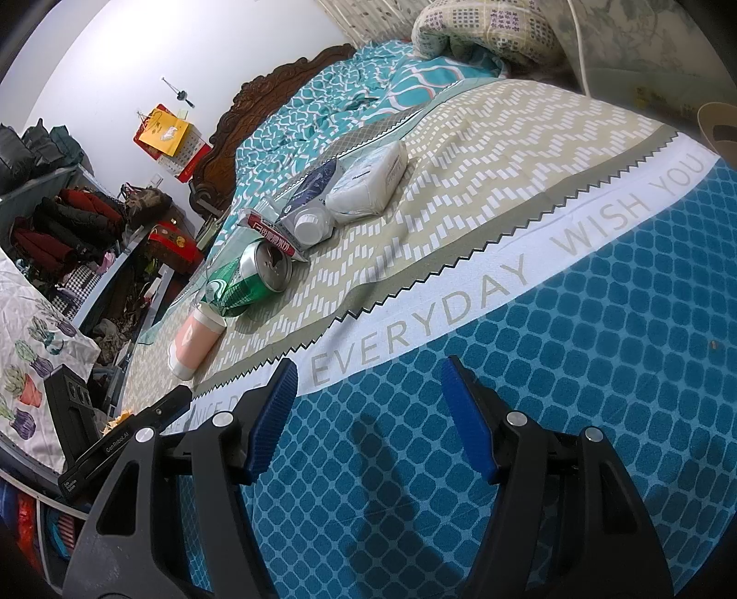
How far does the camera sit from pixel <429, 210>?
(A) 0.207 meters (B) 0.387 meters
A

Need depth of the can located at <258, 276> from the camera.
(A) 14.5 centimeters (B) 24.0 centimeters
B

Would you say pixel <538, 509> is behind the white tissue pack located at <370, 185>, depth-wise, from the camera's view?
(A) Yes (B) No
B

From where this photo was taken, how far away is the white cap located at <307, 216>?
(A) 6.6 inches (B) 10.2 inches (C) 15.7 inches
B

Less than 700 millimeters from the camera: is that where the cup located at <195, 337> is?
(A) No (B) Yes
B

